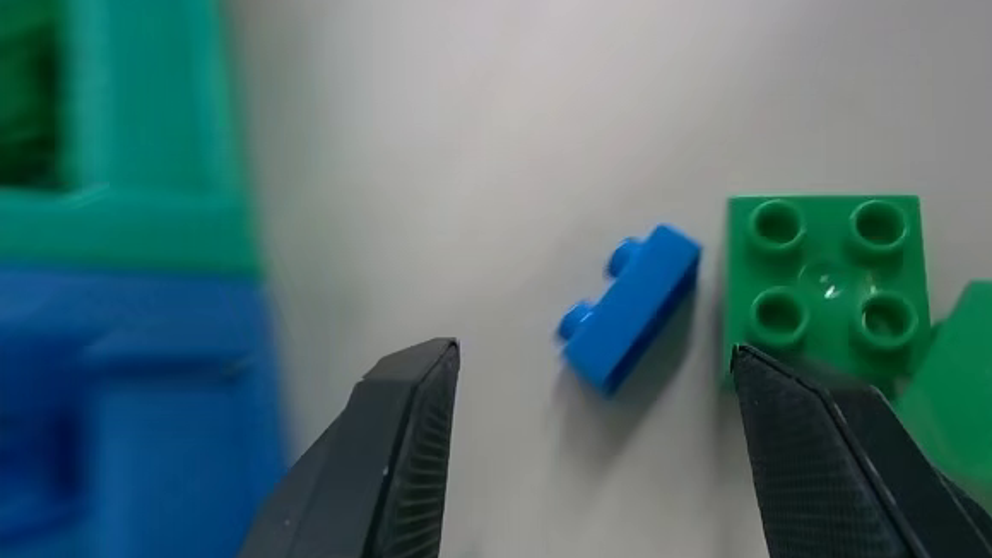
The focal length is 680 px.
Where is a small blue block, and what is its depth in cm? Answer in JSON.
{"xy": [630, 305], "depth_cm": 11.8}
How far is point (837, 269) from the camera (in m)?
0.110
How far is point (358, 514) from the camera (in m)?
0.063
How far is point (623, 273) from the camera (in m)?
0.121
